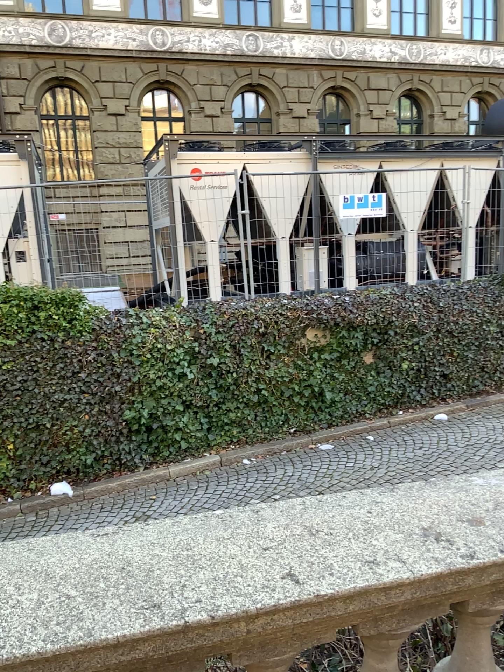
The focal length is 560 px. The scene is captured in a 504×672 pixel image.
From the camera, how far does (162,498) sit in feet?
4.13

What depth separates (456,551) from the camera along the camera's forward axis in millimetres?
1025

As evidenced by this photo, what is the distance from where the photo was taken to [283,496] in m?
1.25

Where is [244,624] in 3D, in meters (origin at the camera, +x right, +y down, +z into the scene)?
(-0.01, 0.49, 0.92)

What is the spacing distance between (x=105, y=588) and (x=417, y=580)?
54 cm

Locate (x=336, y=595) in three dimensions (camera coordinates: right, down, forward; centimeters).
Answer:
(15, 46, 95)

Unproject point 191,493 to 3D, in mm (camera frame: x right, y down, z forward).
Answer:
(-137, 381, 1285)

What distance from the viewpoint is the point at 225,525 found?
3.62 feet

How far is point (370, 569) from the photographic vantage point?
97 cm

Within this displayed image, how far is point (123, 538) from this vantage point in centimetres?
105

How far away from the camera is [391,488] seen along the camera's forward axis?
4.16 feet

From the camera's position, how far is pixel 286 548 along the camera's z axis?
1.02 metres

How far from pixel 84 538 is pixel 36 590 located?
16 centimetres

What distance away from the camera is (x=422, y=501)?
120 centimetres
